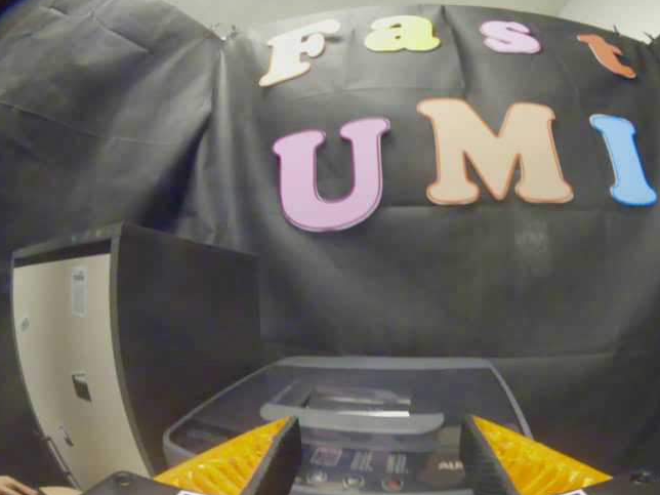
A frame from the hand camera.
Q: What's the depth to point <246, 394>, in inches? Roughly is fine. Tell me briefly.
A: Looks like 15 inches.
Q: How much distance separates the camera from point <298, 184>, in inches? Roughly is fine. Answer in a sentence.
A: I'd say 31 inches.
Q: Could you figure out which of the top-loading washing machine @ <353, 441> and point <508, 85> is farther away? Answer in a sentence. It may not be in the frame, in which case answer "null".
A: The more distant is point <508, 85>.
